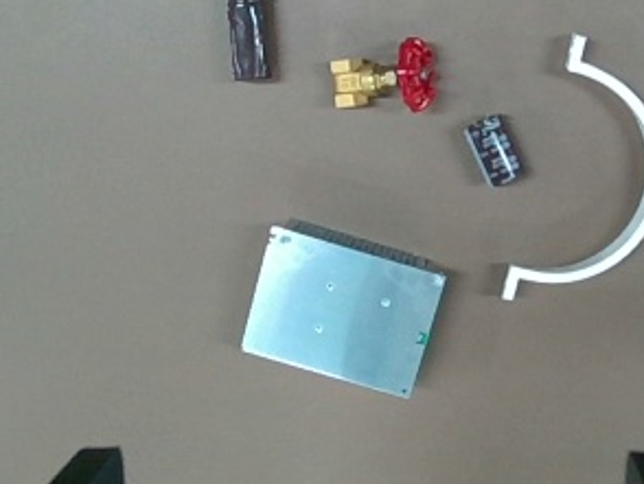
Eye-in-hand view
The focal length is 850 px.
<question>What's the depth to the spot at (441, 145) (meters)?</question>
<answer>0.623 m</answer>
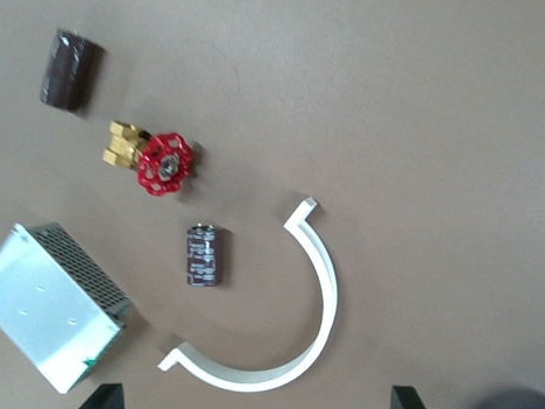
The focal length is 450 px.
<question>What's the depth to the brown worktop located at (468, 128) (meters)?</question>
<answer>0.322 m</answer>
